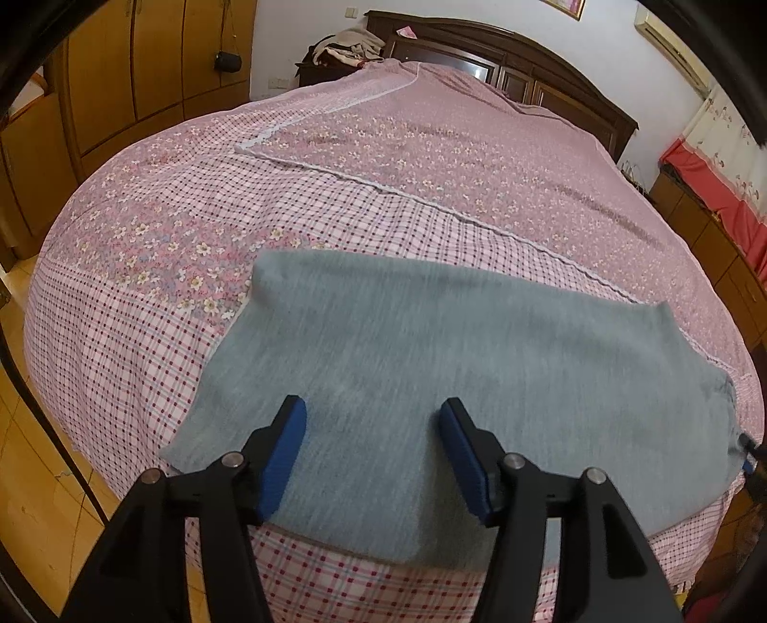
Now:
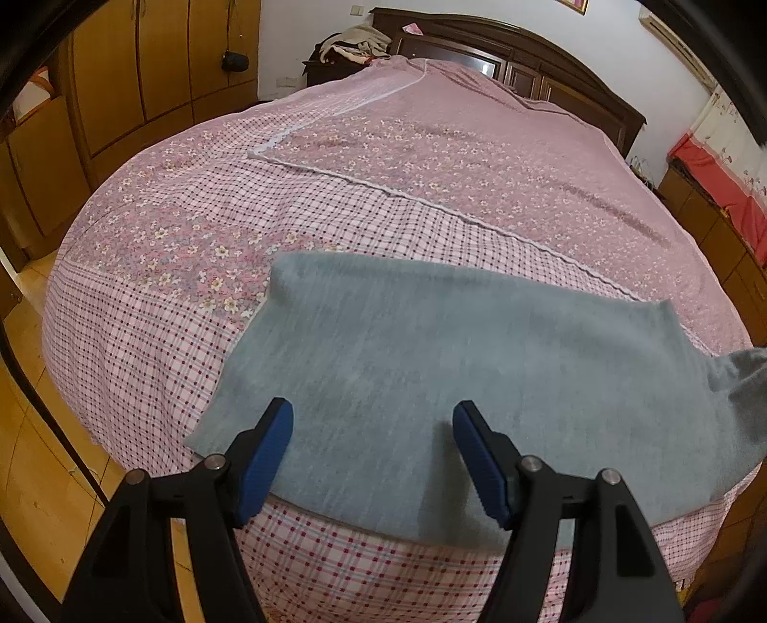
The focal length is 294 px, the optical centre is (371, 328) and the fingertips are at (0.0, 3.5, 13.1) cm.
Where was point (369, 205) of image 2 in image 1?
[360, 202]
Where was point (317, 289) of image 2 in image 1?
[302, 290]
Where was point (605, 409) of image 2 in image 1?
[607, 415]
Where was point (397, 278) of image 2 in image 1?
[388, 278]
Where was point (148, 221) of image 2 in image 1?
[129, 216]
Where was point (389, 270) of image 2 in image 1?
[379, 269]
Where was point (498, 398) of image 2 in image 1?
[497, 408]
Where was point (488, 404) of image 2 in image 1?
[486, 415]
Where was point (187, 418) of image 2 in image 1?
[163, 428]
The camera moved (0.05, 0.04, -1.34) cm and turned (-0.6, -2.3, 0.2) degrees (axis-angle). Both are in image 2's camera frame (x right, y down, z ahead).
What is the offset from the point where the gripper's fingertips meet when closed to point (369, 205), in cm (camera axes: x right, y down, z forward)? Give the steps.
In image 1: (360, 202)
Lens distortion: small
Without the rotation = (360, 202) rotated by (0.6, 2.3, -0.2) degrees = (371, 198)
Disparity in y = 198 − 205 = -7 px, too small to triangulate
Depth by eye ≈ 22.0 cm
Right of the camera ≈ -0.1 cm
Down from the camera ≈ -9.8 cm
From the fingertips = (right, down, depth) − fingertips = (-0.1, -9.8, 22.0) − (0.0, 3.5, 13.1) = (-0.1, -13.3, 8.9) cm
Between the fingers? no
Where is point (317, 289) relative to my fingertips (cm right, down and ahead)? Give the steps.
In image 1: (302, 290)
Lens distortion: small
Without the rotation = (302, 290) rotated by (0.6, 2.3, -0.2) degrees = (314, 287)
Disparity in x = 314 − 317 = -3 px, too small to triangulate
Depth by eye ≈ 17.5 cm
Right of the camera = (x − centre x) × depth ÷ focal length = (317 − 371) × 17.5 ÷ 294 = -3.2 cm
Down from the camera = (y − centre y) × depth ÷ focal length = (289 − 328) × 17.5 ÷ 294 = -2.3 cm
From the fingertips = (right, down, depth) − fingertips = (-3.2, -2.3, 17.5) − (0.0, 3.5, 13.1) = (-3.2, -5.8, 4.4) cm
Between the fingers? no
